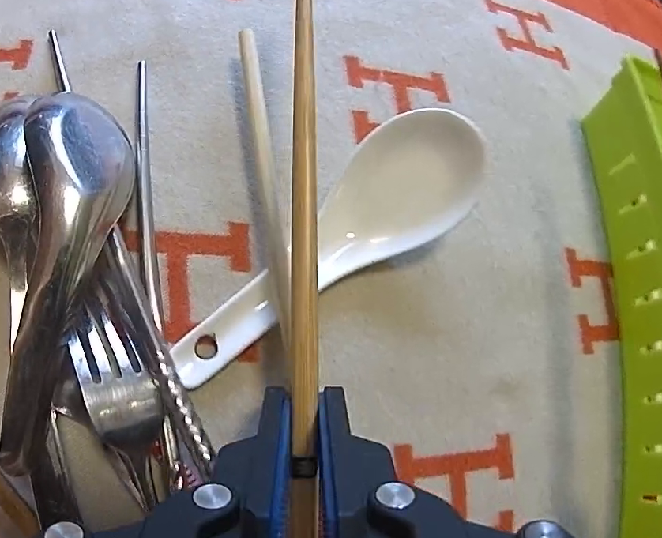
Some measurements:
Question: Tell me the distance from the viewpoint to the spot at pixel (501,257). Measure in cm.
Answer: 17.8 centimeters

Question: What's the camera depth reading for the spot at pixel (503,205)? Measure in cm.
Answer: 18.5 centimeters

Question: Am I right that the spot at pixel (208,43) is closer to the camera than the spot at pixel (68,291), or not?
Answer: nope

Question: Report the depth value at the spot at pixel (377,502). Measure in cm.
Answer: 7.6 centimeters

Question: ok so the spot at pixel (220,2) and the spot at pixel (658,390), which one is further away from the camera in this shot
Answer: the spot at pixel (220,2)

